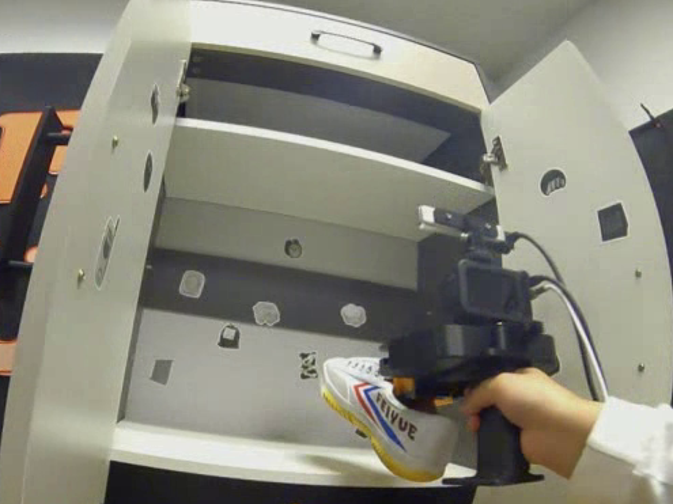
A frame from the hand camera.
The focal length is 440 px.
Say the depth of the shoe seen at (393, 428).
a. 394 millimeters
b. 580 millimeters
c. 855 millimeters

a.

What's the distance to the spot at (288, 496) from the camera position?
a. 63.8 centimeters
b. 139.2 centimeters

a.

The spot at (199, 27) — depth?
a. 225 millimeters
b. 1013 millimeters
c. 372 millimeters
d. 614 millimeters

d.

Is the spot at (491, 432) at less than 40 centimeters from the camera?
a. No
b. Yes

b.

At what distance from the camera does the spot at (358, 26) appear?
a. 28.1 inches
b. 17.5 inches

a.

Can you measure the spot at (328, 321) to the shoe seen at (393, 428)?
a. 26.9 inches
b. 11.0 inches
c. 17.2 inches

c.

